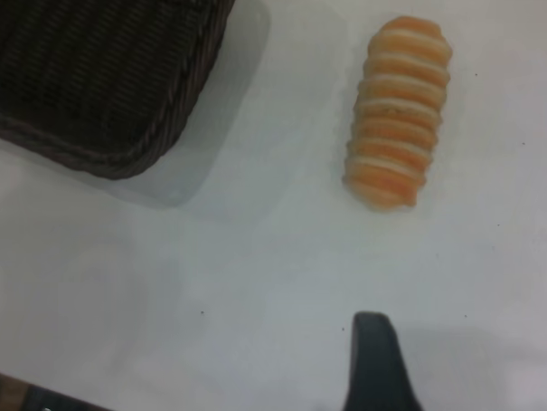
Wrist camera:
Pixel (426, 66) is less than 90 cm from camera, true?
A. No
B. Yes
B. Yes
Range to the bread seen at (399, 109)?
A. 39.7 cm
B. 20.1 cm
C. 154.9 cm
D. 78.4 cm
A. 39.7 cm
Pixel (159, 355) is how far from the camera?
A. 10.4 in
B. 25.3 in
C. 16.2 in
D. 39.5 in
C. 16.2 in
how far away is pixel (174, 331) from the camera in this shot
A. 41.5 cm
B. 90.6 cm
A. 41.5 cm
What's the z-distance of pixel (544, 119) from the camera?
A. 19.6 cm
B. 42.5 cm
B. 42.5 cm
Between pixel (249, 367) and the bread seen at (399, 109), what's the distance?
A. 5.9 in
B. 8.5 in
B. 8.5 in
